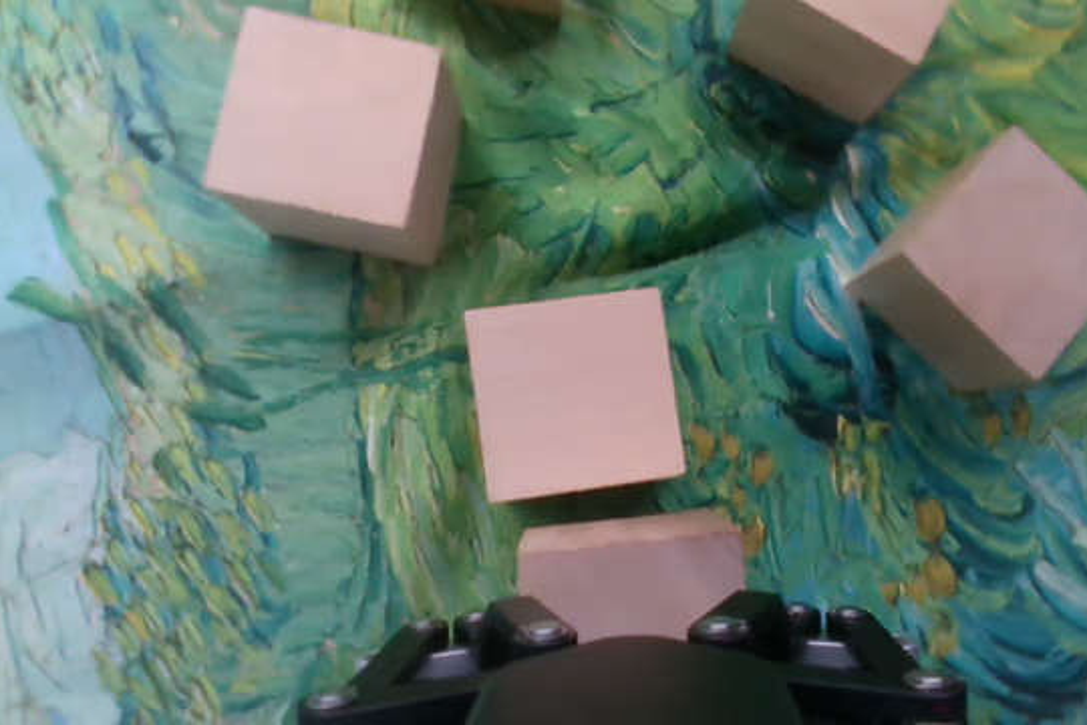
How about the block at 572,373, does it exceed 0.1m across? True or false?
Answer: false
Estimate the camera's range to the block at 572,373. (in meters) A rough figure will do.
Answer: 0.27
